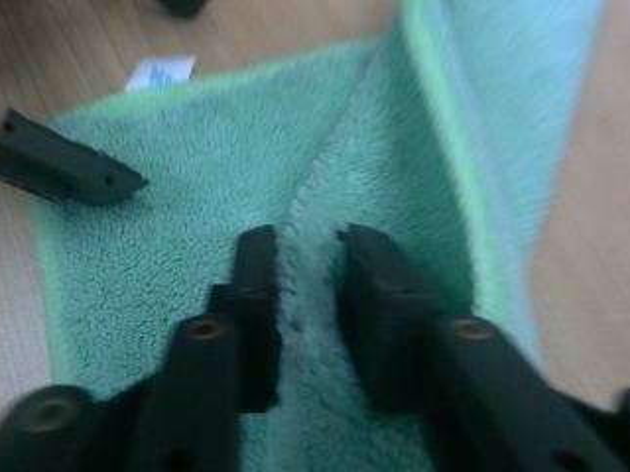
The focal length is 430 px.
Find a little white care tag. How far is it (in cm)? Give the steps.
Location: (158, 71)
Edge pixels: (132, 75), (194, 64)
Apparent size = sqrt((194 - 132)^2 + (75 - 64)^2) = 63 px
True size: about 2.4 cm
Distance = focal length * true size / apparent size = 430 * 2.4 / 63 = 16.4 cm
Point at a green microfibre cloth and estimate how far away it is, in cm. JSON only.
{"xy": [394, 132], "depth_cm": 12.5}
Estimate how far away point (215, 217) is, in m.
0.140
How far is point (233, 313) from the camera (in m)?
0.074
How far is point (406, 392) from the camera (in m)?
0.076
